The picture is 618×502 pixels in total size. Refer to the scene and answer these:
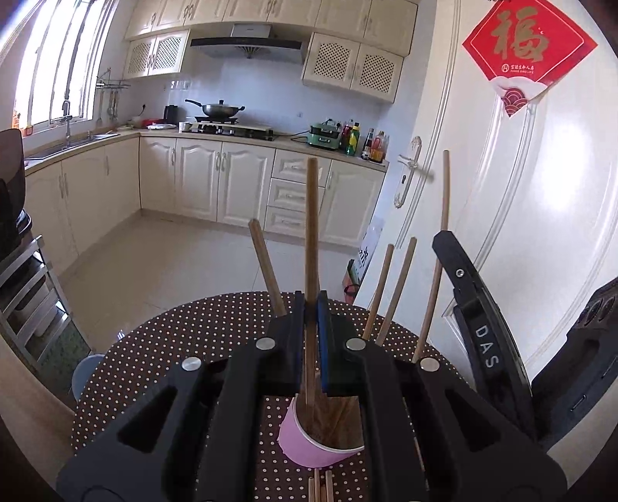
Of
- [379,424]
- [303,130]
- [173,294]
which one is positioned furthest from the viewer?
[303,130]

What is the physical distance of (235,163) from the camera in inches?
62.23

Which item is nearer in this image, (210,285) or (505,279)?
(505,279)

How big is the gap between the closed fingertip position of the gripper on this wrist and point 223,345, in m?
0.222

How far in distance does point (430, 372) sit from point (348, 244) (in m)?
1.848

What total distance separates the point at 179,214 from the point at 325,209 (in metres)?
1.201

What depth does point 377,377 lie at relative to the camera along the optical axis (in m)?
0.063

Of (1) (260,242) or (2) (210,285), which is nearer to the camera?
(1) (260,242)

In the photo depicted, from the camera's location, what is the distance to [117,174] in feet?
4.232

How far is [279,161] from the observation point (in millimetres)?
1583

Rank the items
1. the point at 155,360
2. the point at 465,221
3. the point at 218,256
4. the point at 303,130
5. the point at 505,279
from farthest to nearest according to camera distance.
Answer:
the point at 303,130 → the point at 218,256 → the point at 465,221 → the point at 505,279 → the point at 155,360

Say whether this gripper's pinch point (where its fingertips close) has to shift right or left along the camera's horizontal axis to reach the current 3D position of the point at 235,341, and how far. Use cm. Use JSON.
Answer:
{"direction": "left", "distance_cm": 10.3}

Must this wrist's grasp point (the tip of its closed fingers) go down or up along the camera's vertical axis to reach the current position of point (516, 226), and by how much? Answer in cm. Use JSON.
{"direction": "up", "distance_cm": 5.7}

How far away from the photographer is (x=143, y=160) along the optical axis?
1.520 metres

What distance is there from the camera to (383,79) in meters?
1.483

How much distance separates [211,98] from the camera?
1730mm

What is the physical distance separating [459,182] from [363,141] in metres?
1.379

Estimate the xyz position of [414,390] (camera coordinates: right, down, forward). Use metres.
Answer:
(0.034, 0.050, 0.062)

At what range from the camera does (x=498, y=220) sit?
0.363 m

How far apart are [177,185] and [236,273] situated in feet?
2.899

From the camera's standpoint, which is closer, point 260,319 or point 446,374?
point 446,374

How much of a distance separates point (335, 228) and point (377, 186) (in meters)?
0.450

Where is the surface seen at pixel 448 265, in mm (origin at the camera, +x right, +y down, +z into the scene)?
(85, 17, 131)

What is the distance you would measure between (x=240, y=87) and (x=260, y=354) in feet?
7.214

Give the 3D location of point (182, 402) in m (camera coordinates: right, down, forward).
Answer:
(-0.037, 0.047, 0.049)

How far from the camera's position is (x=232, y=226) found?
183.0 cm

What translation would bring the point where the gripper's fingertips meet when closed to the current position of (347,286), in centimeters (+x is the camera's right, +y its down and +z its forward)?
(21.1, 24.3, 124.1)
